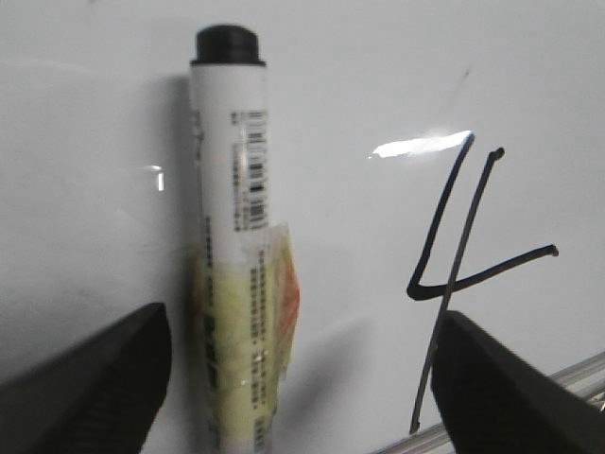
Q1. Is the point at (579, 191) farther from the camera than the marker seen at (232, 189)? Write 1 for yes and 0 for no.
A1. 1

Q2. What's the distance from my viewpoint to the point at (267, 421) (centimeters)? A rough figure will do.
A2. Measured from the camera, the point at (267, 421) is 11 cm away.

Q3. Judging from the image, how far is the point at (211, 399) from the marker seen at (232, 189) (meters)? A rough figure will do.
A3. The vector from the point at (211, 399) to the marker seen at (232, 189) has a length of 0.05 m.

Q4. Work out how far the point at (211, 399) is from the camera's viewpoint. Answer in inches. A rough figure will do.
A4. Along the camera's viewing axis, the point at (211, 399) is 4 in out.

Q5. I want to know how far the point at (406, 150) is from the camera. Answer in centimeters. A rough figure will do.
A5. Measured from the camera, the point at (406, 150) is 13 cm away.

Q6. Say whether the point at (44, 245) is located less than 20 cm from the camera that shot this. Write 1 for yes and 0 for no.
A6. 1

